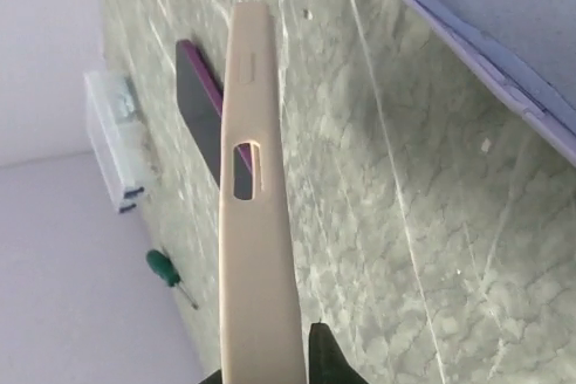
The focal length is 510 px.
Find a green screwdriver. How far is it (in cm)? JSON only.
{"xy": [159, 264], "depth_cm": 72.2}
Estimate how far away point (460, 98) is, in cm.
15.2
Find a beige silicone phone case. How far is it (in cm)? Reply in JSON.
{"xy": [264, 369], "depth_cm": 7.5}
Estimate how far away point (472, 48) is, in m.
0.132
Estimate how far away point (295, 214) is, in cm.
29.3
